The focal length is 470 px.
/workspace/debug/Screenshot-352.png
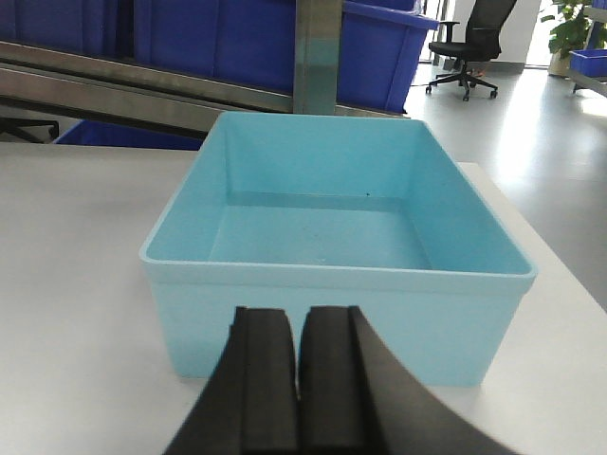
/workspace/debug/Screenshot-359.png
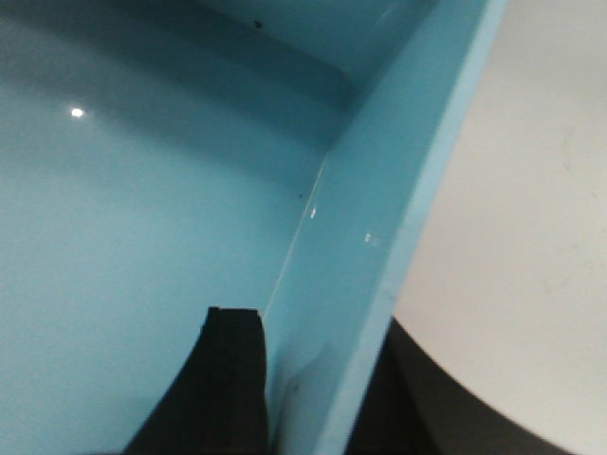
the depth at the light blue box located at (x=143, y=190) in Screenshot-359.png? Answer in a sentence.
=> That's 18.9 cm.
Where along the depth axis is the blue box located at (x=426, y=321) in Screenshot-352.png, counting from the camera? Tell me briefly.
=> 30.5 cm, roughly.
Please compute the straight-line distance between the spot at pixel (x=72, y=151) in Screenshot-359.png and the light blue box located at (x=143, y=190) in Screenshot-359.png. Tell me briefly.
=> About 3.1 cm apart.
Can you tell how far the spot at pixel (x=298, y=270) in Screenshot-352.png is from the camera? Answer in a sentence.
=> That's 28.7 cm.
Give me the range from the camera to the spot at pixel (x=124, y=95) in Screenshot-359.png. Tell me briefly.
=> Approximately 19.0 cm.
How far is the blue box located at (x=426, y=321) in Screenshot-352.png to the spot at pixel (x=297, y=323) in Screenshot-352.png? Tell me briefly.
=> Estimated: 8.4 cm.
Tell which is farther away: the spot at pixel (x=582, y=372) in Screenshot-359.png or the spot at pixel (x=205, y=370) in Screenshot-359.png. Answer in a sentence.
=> The spot at pixel (x=582, y=372) in Screenshot-359.png is further away.
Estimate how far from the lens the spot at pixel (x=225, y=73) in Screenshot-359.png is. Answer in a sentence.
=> It's roughly 19.6 cm from the lens.
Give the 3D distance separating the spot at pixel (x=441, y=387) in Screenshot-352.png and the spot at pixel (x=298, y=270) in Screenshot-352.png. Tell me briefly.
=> Around 14.5 cm.
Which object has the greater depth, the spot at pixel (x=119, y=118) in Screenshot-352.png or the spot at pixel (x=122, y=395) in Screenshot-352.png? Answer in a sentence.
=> That would be the spot at pixel (x=119, y=118) in Screenshot-352.png.
